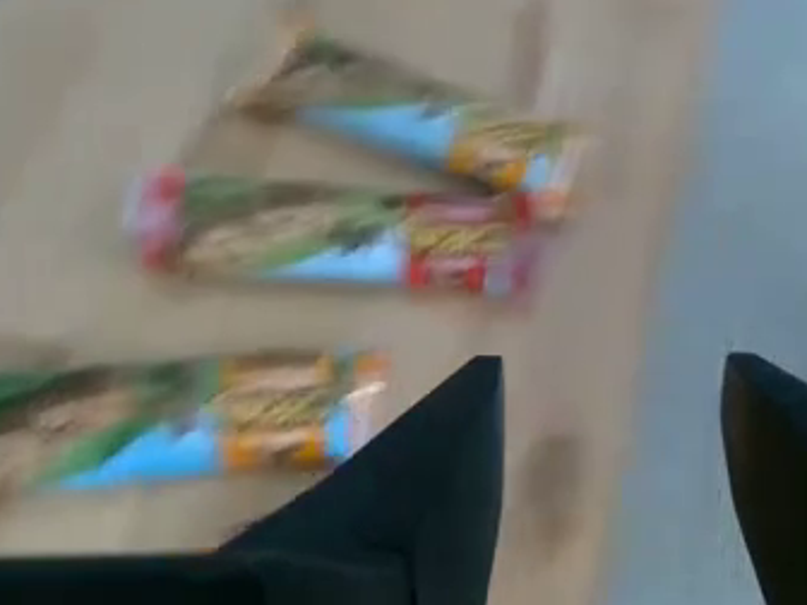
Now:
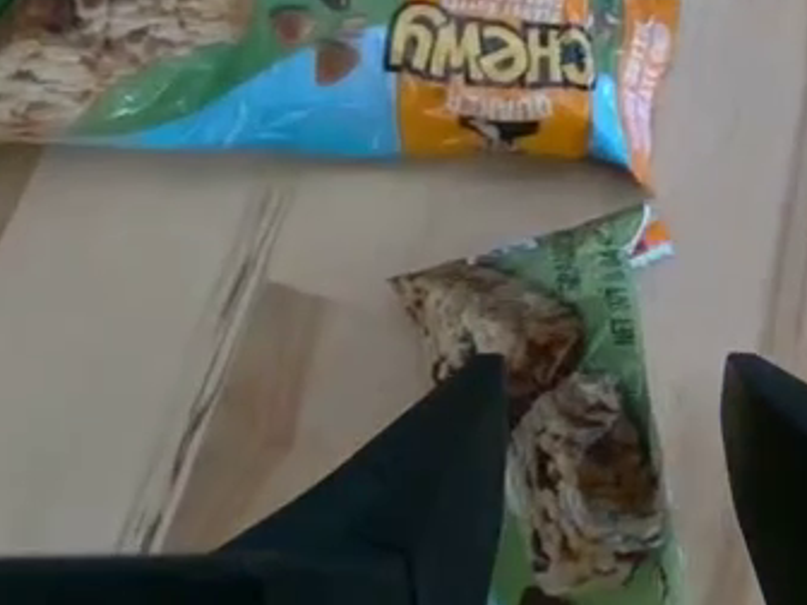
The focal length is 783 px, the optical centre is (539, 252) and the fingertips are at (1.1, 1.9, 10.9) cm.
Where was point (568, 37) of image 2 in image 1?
[317, 392]
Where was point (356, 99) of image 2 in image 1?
[196, 445]
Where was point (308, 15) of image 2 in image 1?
[167, 401]
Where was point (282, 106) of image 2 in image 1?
[152, 454]
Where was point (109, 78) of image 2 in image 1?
[52, 449]
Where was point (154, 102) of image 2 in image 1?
[78, 461]
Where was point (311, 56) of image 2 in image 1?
[168, 424]
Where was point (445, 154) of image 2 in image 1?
[248, 467]
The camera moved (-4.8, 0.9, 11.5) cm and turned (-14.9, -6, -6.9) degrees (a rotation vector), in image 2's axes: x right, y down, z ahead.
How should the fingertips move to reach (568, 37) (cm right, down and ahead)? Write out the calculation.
In image 1: (317, 392)
Lens distortion: small
With the camera's turn undone = (317, 392) rotated by (14.9, 6, 6.9) degrees = (402, 164)
Shift in x = 402 - 568 = -166 px
Pixels from centre = 402 - 539 = -137 px
Depth = (focal length * move right - pixels from centre * move ahead) / shift = (783 * (-4.8) - (-137) * 11.5) / (-166) = (-3758.4 - (-1575.5)) / (-166) = -2182.9 / (-166) = 13.2 cm
Right of the camera = (x - centre x) * depth / focal length = (568 - 539) * 13.2 / 783 = 0.5 cm
Down from the camera = (y - centre y) * depth / focal length = (37 - 252) * 13.2 / 783 = -3.6 cm
Offset = (right, down, depth) - fingertips = (0.5, -3.6, 13.2) - (1.1, 1.9, 10.9) = (-0.6, -5.5, 2.3) cm
Is that point where the fingertips would close? no
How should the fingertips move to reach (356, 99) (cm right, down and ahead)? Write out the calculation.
In image 1: (196, 445)
Lens distortion: small
With the camera's turn undone = (196, 445) rotated by (14.9, 6, 6.9) degrees = (289, 200)
Shift in y = 200 - 99 = 101 px
Pixels from centre = 200 - 252 = -52 px
Depth = (focal length * move down - pixels from centre * move ahead) / shift = (783 * 0.9 - (-52) * 11.5) / 101 = (704.7 - (-598)) / 101 = 1302.7 / 101 = 12.9 cm
Right of the camera = (x - centre x) * depth / focal length = (356 - 539) * 12.9 / 783 = -3.0 cm
Down from the camera = (y - centre y) * depth / focal length = (99 - 252) * 12.9 / 783 = -2.5 cm
Offset = (right, down, depth) - fingertips = (-3.0, -2.5, 12.9) - (1.1, 1.9, 10.9) = (-4.1, -4.4, 2.0) cm
Is that point where the fingertips would close? no
